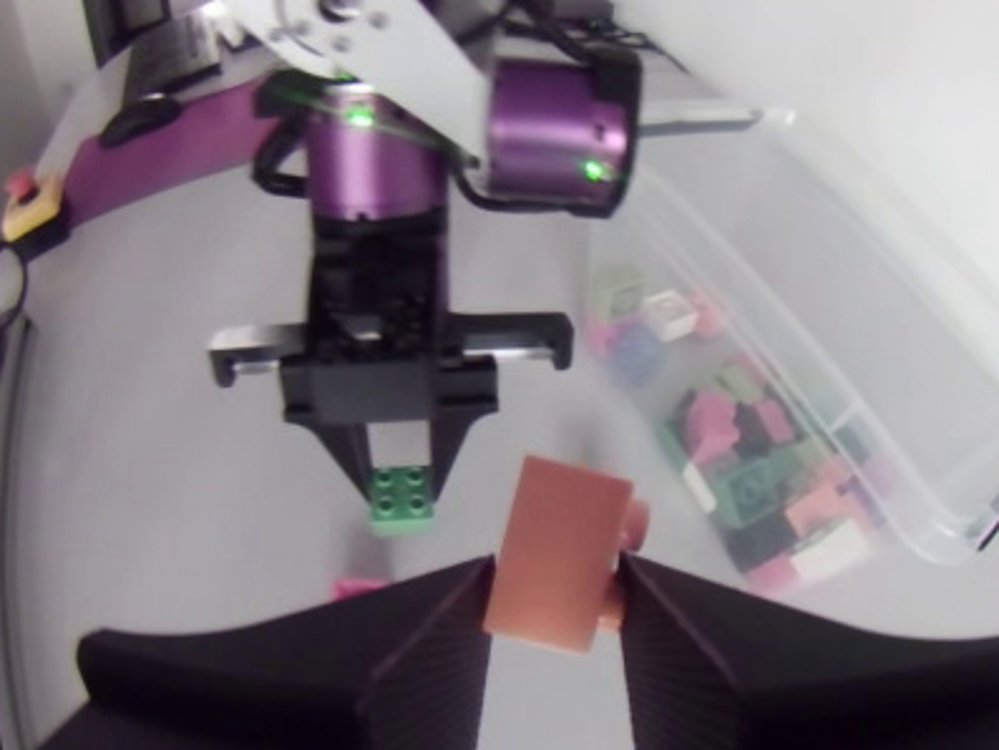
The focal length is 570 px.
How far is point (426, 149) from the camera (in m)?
0.19
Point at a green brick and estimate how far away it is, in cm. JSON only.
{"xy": [398, 484], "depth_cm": 28.3}
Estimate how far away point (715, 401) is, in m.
0.29
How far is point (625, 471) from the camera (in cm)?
36.8
